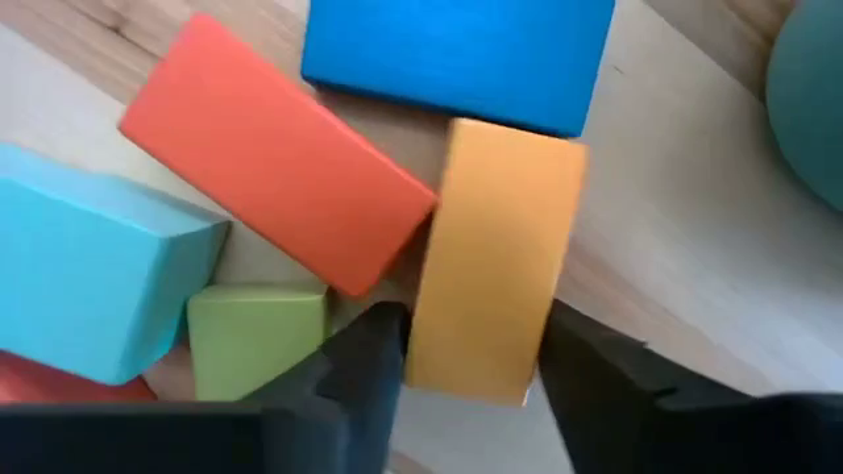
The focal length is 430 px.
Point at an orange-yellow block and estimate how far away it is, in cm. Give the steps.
Pixel: (494, 250)
Opposite edges: (467, 397), (521, 131)
Apparent span = sqrt((521 - 467)^2 + (397 - 131)^2) = 271 px
Actual span ≈ 5.6 cm
Depth = focal length * actual span / apparent span = 430 * 5.6 / 271 = 8.9 cm
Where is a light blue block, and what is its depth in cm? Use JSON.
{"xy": [92, 282], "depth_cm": 7.4}
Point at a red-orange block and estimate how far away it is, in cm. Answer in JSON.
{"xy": [278, 173], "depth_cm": 8.1}
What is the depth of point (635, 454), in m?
0.06
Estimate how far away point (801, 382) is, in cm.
11.3
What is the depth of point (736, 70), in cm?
10.0
